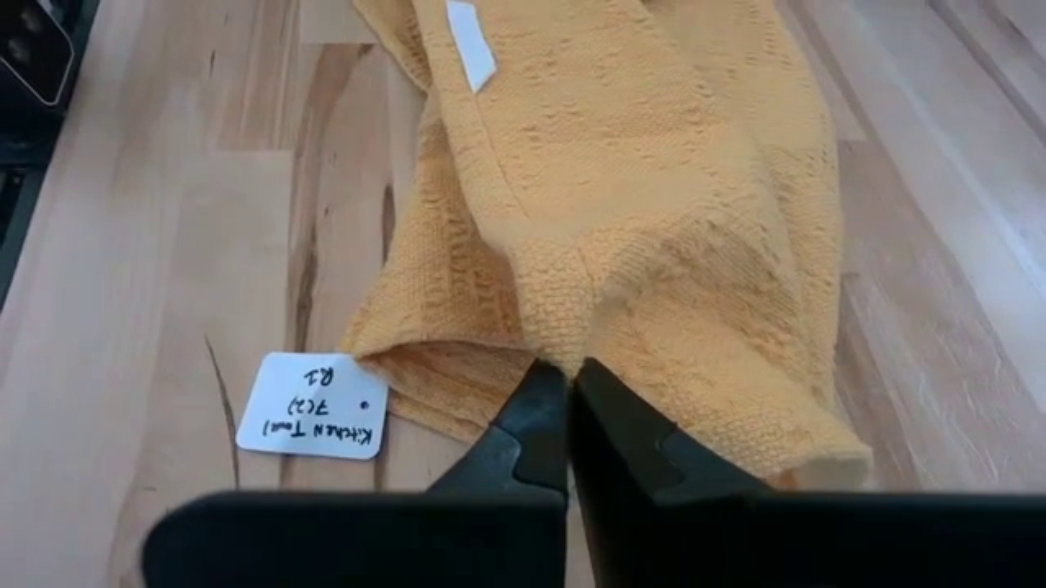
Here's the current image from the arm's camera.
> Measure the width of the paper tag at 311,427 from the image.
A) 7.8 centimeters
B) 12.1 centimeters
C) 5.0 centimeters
C
